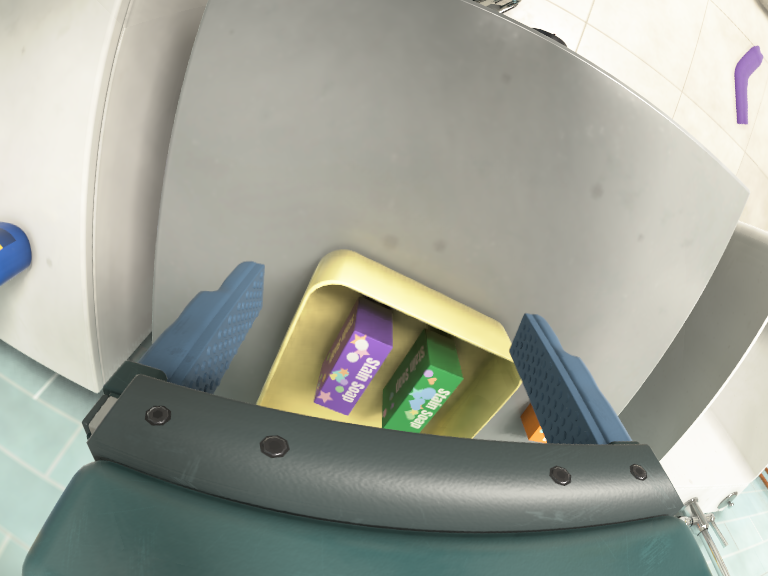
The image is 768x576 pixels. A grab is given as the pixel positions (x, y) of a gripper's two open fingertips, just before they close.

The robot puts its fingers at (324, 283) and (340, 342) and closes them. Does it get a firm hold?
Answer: No

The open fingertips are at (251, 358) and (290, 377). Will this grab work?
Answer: No

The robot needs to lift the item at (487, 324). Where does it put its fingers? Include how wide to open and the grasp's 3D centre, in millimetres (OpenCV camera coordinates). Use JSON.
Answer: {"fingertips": [[363, 239], [370, 308]], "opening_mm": 60, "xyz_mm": [-13, -10, 305]}

